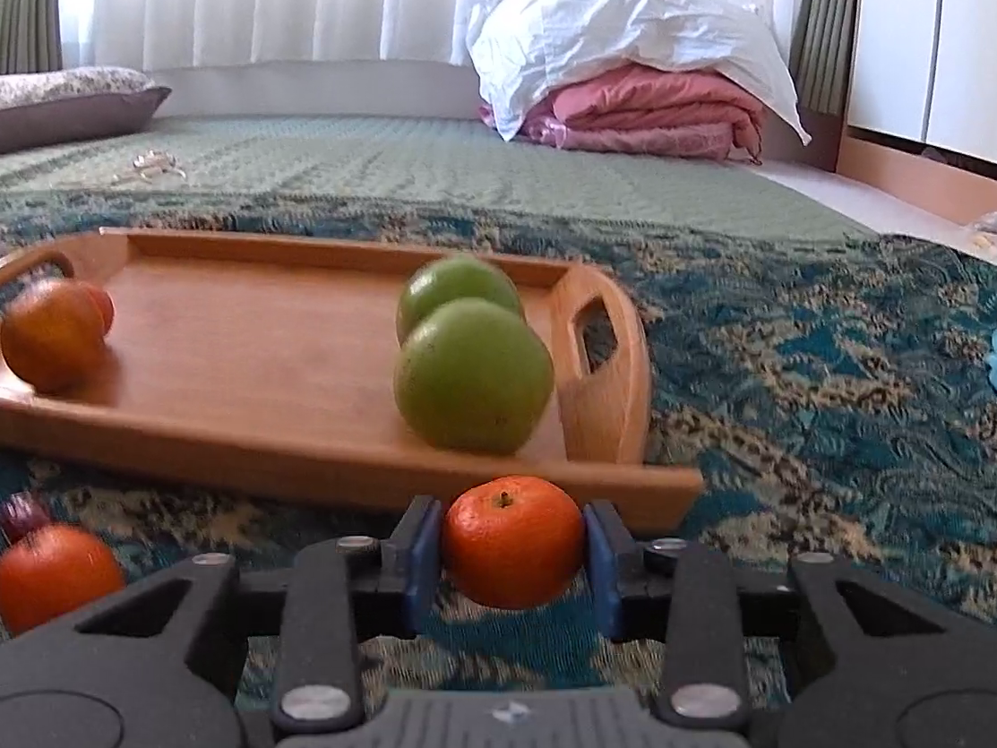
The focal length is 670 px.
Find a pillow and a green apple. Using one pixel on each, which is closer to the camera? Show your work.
Pillow: pixel (563, 31), depth ≈ 131.7 cm
Green apple: pixel (474, 374), depth ≈ 22.8 cm
Compare the depths: 22.8 < 131.7
Answer: green apple
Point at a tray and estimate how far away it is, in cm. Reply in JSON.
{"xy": [254, 350], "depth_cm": 31.9}
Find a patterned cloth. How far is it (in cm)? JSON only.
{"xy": [822, 382], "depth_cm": 36.1}
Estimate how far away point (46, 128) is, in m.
1.120
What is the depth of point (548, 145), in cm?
136.4
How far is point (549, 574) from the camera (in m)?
0.121
